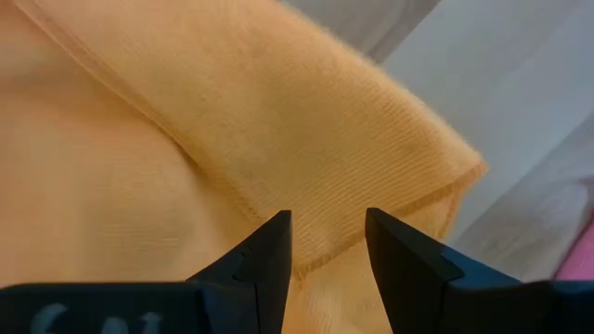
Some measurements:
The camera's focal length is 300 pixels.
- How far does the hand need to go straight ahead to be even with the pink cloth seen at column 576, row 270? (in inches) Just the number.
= 1.3
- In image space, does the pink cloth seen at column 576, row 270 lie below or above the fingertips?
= Below
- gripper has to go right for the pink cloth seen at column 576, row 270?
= Yes
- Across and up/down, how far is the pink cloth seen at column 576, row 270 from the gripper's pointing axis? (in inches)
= 5.4 to the right and 1.9 down
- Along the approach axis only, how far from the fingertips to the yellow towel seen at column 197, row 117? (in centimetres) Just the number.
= 1.8
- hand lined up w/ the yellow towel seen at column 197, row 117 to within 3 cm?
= No
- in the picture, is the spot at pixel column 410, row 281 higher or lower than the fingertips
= Lower
